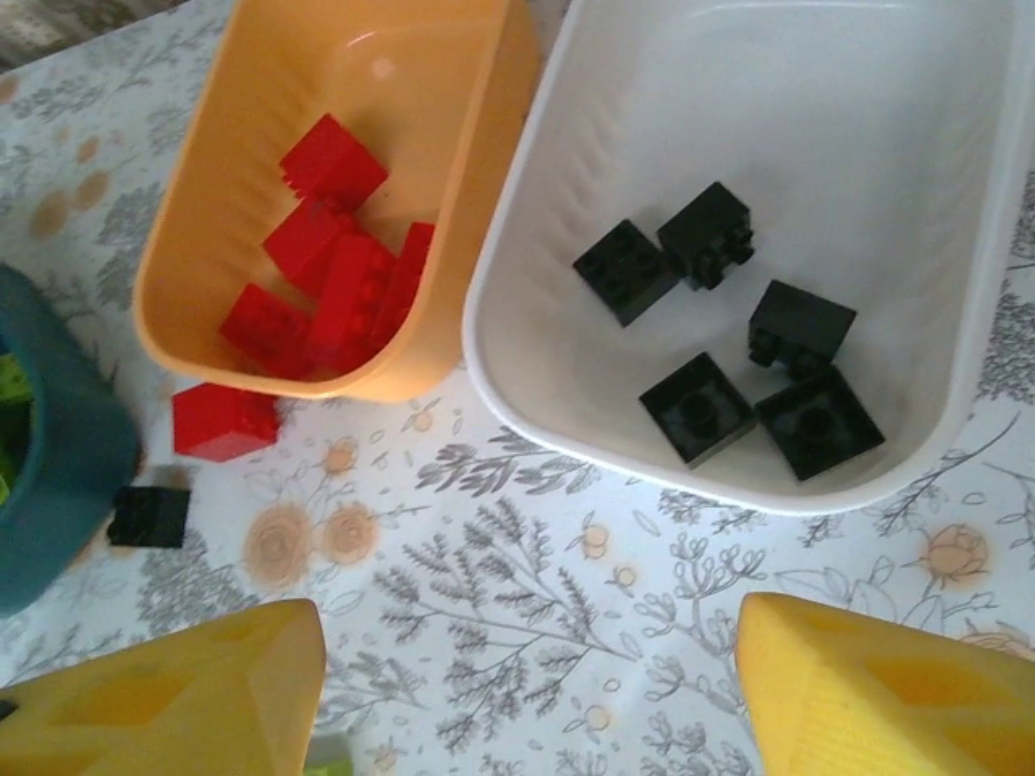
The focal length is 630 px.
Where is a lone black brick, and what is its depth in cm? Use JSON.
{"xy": [151, 514], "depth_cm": 32.1}
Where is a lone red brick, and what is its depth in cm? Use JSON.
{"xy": [223, 421], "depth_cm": 30.5}
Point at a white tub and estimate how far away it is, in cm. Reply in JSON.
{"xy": [906, 131], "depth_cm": 25.8}
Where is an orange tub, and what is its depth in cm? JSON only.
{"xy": [245, 146], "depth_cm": 33.9}
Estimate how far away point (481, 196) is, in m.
0.273
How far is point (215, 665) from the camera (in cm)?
7.0
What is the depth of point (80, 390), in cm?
33.3
